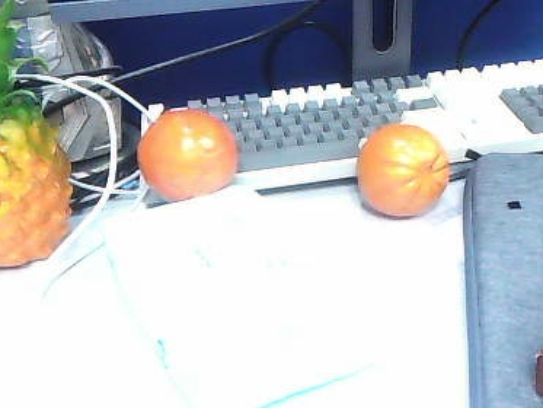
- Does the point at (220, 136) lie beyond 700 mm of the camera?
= No.
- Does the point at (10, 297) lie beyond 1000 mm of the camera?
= No.
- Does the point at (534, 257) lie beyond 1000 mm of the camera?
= No.
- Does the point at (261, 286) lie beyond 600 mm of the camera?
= No.
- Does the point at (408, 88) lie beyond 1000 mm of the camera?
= No.
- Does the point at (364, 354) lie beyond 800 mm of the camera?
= No.
